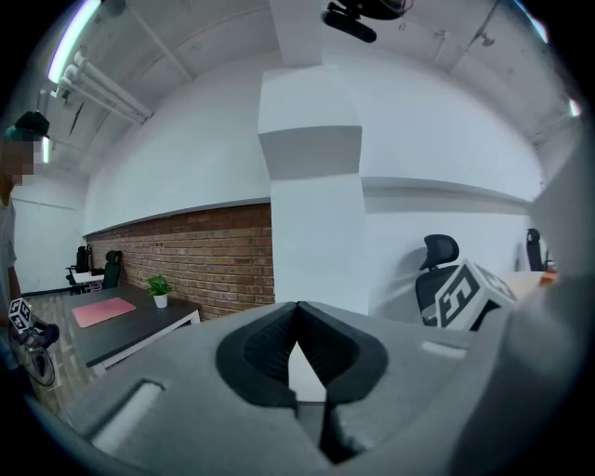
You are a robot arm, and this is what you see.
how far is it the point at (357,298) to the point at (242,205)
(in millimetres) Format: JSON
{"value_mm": 817}
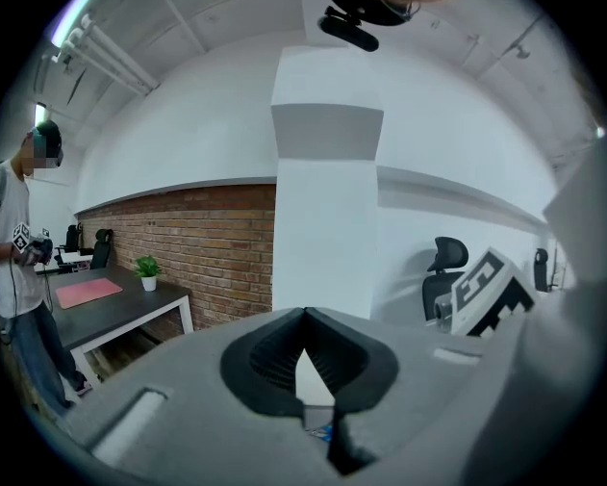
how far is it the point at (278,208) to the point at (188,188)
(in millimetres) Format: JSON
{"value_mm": 692}
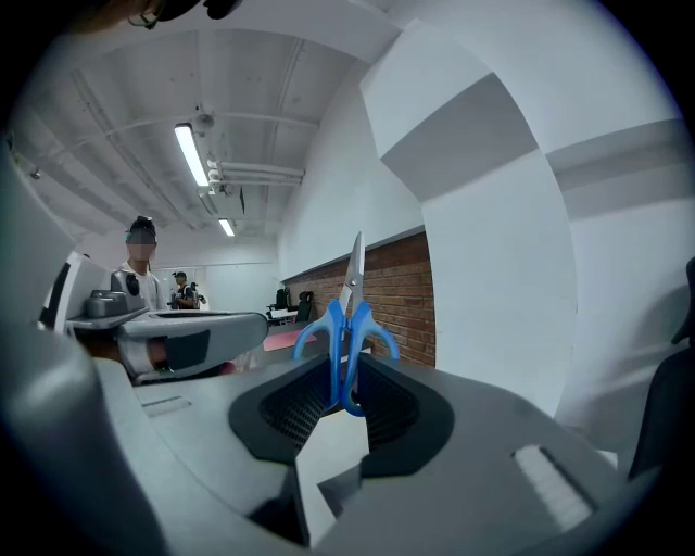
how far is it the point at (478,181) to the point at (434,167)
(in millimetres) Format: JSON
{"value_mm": 134}
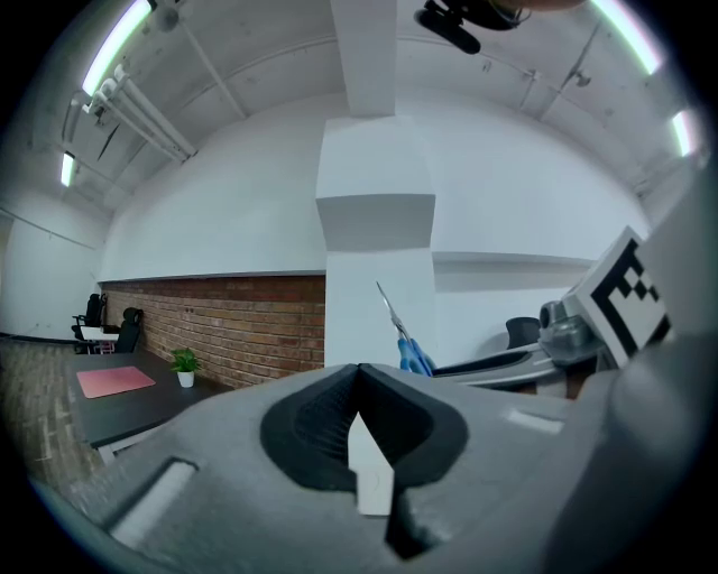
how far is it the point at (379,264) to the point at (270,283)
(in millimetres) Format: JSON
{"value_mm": 618}
